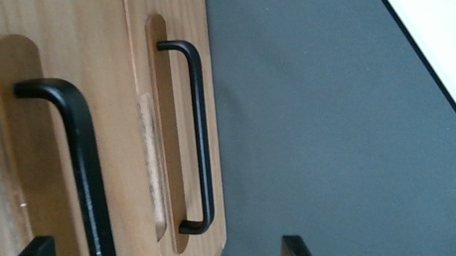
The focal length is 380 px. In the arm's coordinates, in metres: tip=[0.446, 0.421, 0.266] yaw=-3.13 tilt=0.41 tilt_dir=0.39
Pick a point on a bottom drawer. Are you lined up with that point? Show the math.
Bottom drawer: pixel (164, 2)
Where the gripper would land: (279, 90)
Offset right in the image ≈ -0.084 m
Offset up in the image ≈ 0.094 m
Image right, in the arm's axes = (cos(yaw), sin(yaw)) = (cos(-3.13), sin(-3.13)) = (-1.000, -0.012)
Image up, in the arm's axes = (-sin(yaw), cos(yaw)) = (0.012, -1.000)
Move = offset right × image right + offset up × image up = -0.084 × (-1.000, -0.012) + 0.094 × (0.012, -1.000) = (0.085, -0.093) m
Goal = tip + move = (0.446, 0.421) + (0.085, -0.093) = (0.531, 0.328) m
Distance to move = √(0.085² + (-0.093)²) = 0.126 m
Lined up (within 0.02 m)? 0.126 ≥ 0.02, so no
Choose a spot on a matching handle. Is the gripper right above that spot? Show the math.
Matching handle: pixel (199, 131)
Where the gripper would land: (279, 90)
Offset right in the image ≈ -0.043 m
Offset up in the image ≈ -0.008 m
Image right, in the arm's axes = (cos(yaw), sin(yaw)) = (cos(-3.13), sin(-3.13)) = (-1.000, -0.012)
Image up, in the arm's axes = (-sin(yaw), cos(yaw)) = (0.012, -1.000)
Move = offset right × image right + offset up × image up = -0.043 × (-1.000, -0.012) + (-0.008) × (0.012, -1.000) = (0.043, 0.009) m
Goal = tip + move = (0.446, 0.421) + (0.043, 0.009) = (0.489, 0.430) m
Distance to move = √(0.043² + 0.009²) = 0.044 m
Lined up (within 0.02 m)? 0.044 ≥ 0.02, so no
